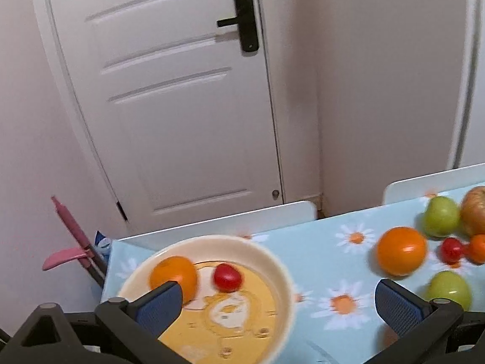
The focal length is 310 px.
- Edge to edge, how wide is the small red fruit @ (x=227, y=278)?
Options: 3 centimetres | 7 centimetres
- 3 centimetres
- Which is farther away in this picture, the green apple @ (x=443, y=214) or the green fruit @ (x=445, y=284)?
Options: the green apple | the green fruit
- the green apple
